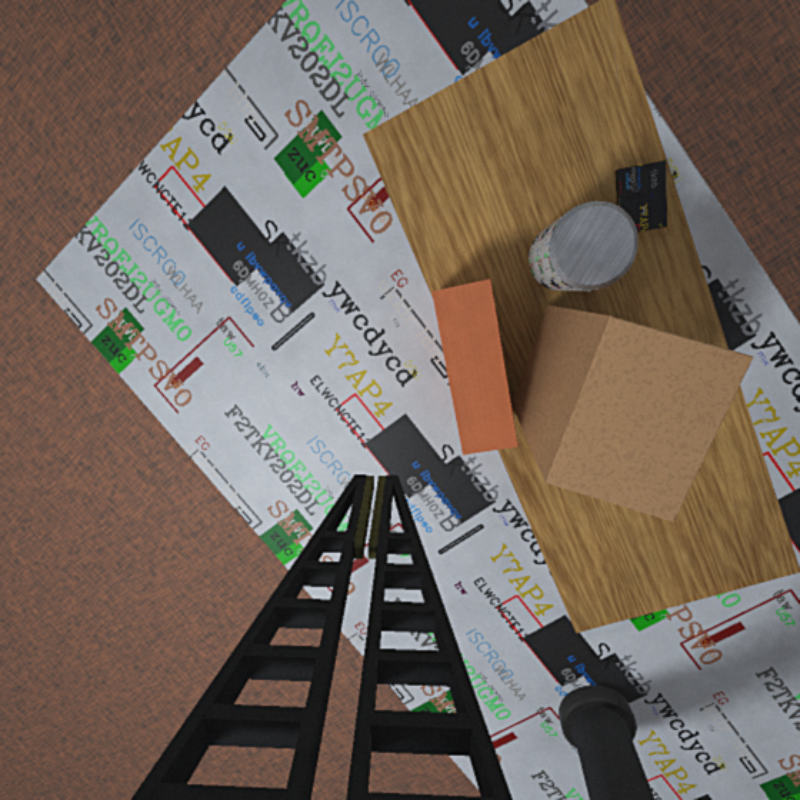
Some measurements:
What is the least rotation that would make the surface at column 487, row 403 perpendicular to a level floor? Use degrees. 90 degrees
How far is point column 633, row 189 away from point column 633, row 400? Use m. 0.265 m
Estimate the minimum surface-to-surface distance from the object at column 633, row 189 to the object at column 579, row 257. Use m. 0.024 m
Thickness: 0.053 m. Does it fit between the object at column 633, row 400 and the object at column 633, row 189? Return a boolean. true
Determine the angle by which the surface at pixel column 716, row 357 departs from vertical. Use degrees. 90 degrees
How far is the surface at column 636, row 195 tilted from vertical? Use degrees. 90 degrees
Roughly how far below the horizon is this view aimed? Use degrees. 75 degrees
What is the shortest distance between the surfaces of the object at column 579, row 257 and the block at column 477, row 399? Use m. 0.046 m
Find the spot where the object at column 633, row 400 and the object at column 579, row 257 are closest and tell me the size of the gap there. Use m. 0.016 m
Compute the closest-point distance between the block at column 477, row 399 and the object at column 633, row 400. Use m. 0.007 m
